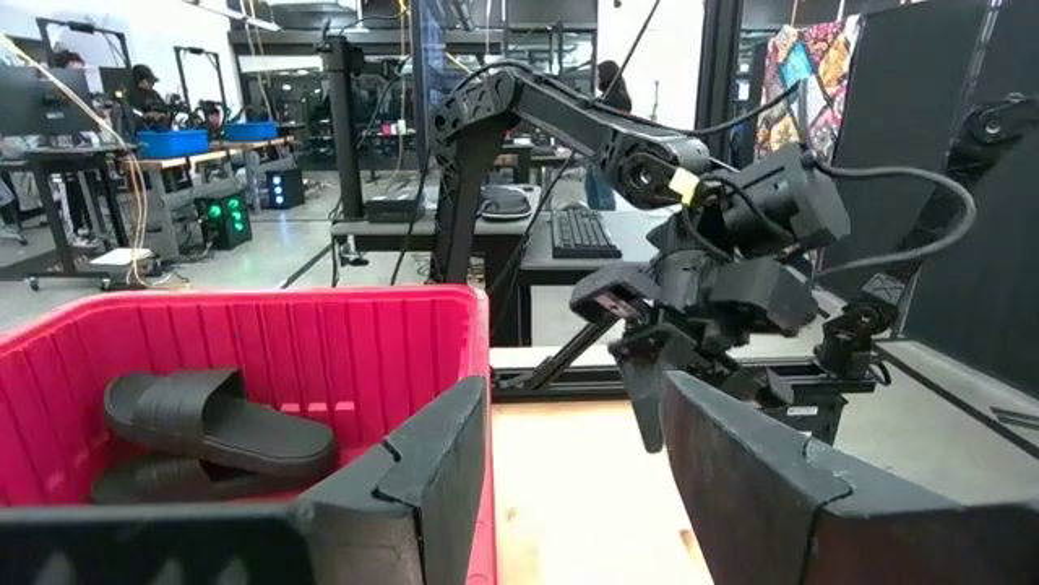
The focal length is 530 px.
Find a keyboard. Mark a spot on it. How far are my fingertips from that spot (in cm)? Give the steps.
Where the fingertips would meet: at (572, 389), depth ~ 11.0 cm
Keyboard: at (582, 241), depth ~ 120.4 cm
Ahead = object depth - fingertip depth = 120.4 - 11.0 = 109.4 cm
Right of the fingertips ~ 12.3 cm
Down from the fingertips ~ -14.8 cm
Distance = sqrt(ahead**2 + right**2 + down**2) = sqrt(109.4**2 + 12.3**2 + (-14.8)**2) = 111.1 cm
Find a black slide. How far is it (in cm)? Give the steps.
Position in the image: (182, 413)
Opposite edges: (106, 390), (334, 441)
Apparent span = sqrt((334 - 106)**2 + (441 - 390)**2) = 234 px
Actual span ~ 22.9 cm
Depth = focal length * actual span / apparent span = 530 * 22.9 / 234 = 51.9 cm
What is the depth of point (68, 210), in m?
3.76
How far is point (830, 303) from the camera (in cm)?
327.9
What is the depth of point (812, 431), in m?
0.76
